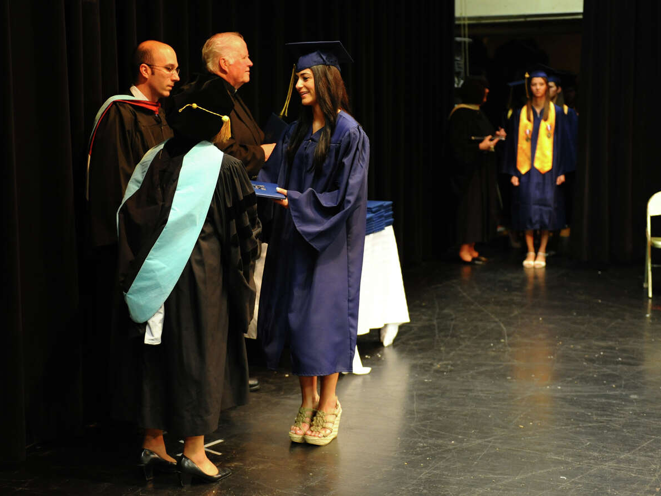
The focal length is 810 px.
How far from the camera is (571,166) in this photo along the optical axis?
7.82 meters

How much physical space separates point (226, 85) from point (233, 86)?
92 cm

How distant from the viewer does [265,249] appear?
436cm

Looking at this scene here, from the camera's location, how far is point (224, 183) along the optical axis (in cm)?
273

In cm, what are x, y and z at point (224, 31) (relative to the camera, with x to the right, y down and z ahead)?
(-63, -130, 483)

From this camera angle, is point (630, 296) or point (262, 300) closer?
point (262, 300)

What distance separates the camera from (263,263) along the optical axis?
169 inches

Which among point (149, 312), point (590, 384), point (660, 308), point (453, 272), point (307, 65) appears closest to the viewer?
point (149, 312)

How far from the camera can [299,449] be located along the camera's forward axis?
3193 millimetres

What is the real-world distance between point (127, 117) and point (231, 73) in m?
0.64

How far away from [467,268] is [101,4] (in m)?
4.69

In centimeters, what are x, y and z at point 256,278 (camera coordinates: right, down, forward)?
(-39, 16, 421)

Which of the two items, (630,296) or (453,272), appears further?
(453,272)

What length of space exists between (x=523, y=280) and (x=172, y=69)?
4.10m

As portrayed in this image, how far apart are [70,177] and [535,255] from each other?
5.68 metres

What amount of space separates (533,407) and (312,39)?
11.0 ft

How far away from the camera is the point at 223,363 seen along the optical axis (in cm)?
279

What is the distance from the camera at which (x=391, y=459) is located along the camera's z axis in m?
3.08

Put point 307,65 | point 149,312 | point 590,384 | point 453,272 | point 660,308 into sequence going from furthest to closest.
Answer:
point 453,272
point 660,308
point 590,384
point 307,65
point 149,312

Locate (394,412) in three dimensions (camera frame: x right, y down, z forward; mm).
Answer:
(288, 740, 3631)

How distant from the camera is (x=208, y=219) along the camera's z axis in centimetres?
274

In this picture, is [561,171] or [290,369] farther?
[561,171]

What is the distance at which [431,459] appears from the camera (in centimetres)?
307
